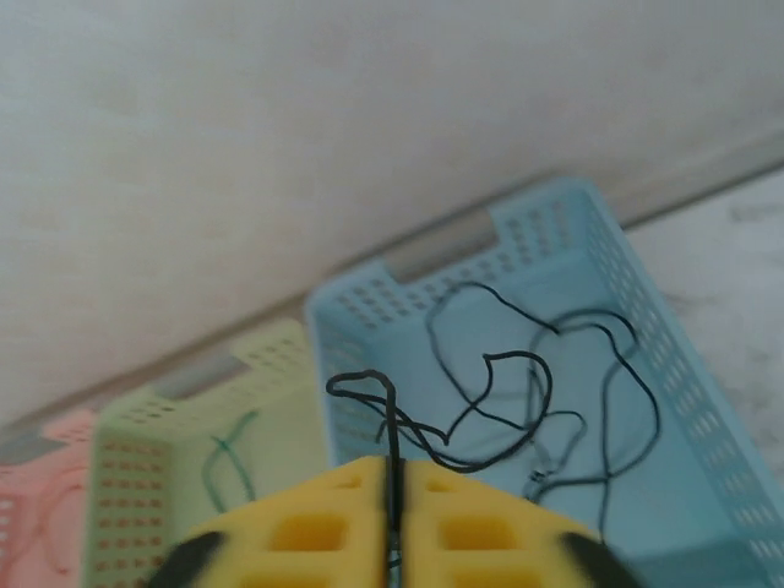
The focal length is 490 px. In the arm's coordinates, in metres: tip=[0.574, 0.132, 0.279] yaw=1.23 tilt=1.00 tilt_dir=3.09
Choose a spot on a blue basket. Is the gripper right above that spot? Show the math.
Blue basket: at (686, 404)
Where the gripper would land: (561, 530)
Gap right in the image ≈ 0.080 m
Gap up in the image ≈ 0.060 m
Image right, in the arm's axes = (cos(yaw), sin(yaw)) = (cos(1.23), sin(1.23)) = (0.334, 0.942)
Image up, in the arm's axes = (-sin(yaw), cos(yaw)) = (-0.942, 0.334)
Move = gap right × image right + gap up × image up = 0.080 × (0.334, 0.942) + 0.060 × (-0.942, 0.334) = (-0.030, 0.095) m
New position = tip + move = (0.574, 0.132) + (-0.030, 0.095) = (0.544, 0.227) m
Distance to move = √((-0.030)² + 0.095²) = 0.100 m
Lined up (within 0.02 m)? 0.100 ≥ 0.02, so no
